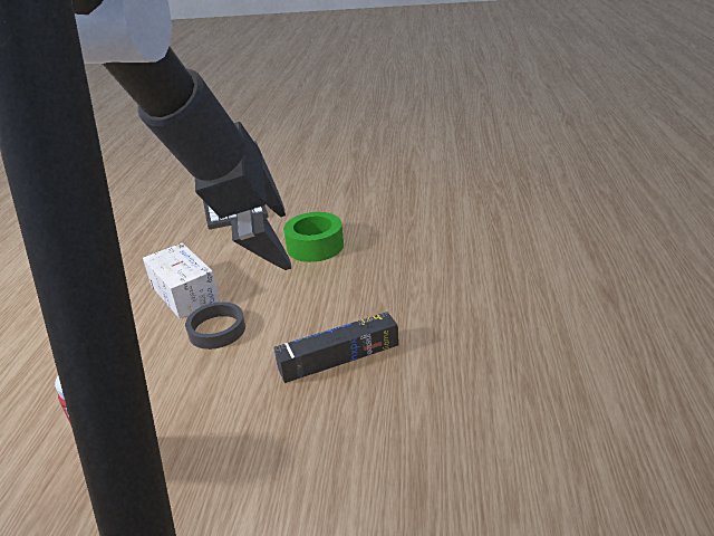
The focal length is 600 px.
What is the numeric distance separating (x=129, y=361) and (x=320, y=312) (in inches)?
27.70

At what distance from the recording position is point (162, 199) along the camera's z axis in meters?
1.432

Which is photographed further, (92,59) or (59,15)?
(92,59)

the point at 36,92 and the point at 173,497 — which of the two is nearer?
the point at 36,92

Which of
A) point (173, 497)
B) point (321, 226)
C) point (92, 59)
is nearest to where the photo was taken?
point (92, 59)

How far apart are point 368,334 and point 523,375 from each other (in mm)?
229

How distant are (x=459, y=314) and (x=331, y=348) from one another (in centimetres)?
23.2

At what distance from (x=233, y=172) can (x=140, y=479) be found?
24.2cm

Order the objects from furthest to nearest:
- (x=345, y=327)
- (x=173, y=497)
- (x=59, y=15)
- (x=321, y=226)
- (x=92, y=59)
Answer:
(x=321, y=226), (x=345, y=327), (x=173, y=497), (x=92, y=59), (x=59, y=15)

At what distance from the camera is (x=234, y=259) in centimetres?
117.6

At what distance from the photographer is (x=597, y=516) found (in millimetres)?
663

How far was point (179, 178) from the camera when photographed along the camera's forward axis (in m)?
1.531

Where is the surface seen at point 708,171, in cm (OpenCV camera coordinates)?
(78.9, -21.6, 134.8)

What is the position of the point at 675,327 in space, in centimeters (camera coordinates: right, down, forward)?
(48.5, 9.1, 91.6)

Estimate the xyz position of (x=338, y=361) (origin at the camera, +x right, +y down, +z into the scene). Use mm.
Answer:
(-27, 138, 894)

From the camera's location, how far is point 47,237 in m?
0.273

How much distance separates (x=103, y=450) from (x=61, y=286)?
95 mm

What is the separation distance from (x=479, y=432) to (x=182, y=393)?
42.3 cm

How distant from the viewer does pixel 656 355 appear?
0.868m

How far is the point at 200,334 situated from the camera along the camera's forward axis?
37.29 inches

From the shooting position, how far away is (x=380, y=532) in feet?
2.186

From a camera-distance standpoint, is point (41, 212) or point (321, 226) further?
point (321, 226)

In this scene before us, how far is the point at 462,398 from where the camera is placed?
82.6cm
